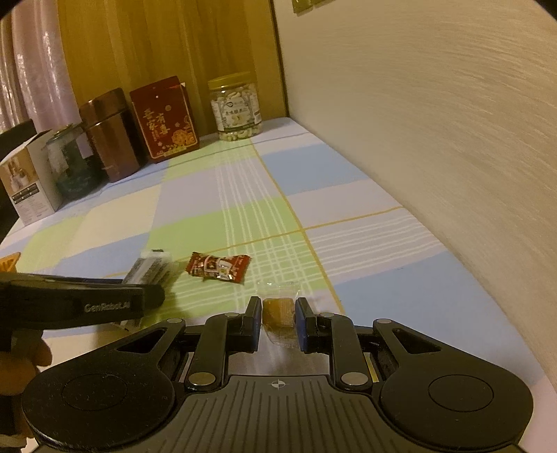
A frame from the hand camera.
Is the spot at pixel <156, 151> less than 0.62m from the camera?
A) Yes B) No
A
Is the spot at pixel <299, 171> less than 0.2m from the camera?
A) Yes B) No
B
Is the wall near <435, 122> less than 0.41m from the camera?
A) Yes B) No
A
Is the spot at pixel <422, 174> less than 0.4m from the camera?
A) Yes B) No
A
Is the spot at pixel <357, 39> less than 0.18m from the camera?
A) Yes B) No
B
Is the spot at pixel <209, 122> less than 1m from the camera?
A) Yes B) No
A
